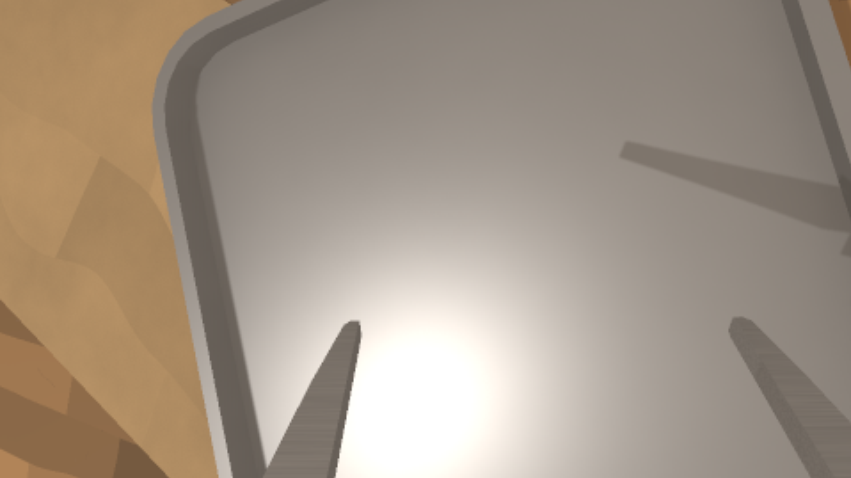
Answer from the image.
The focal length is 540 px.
Robot, how far forward along the tool axis is pixel (661, 50) from your fingertips?
around 0.113 meters
if the hand moves 0.05 meters straight ahead, does it still fall short of the tray located at (542, 215)
Reply YES or NO.
YES
How far must I translate sideways so my jaws align with pixel (811, 295)?
0.100 meters right
Would moving the gripper 0.1 meters in its pointing direction leave it still before pixel (811, 295)? Reply YES or NO.
NO
Exercise: find the lateral displacement from the fingertips to pixel (661, 50).
0.057 meters right
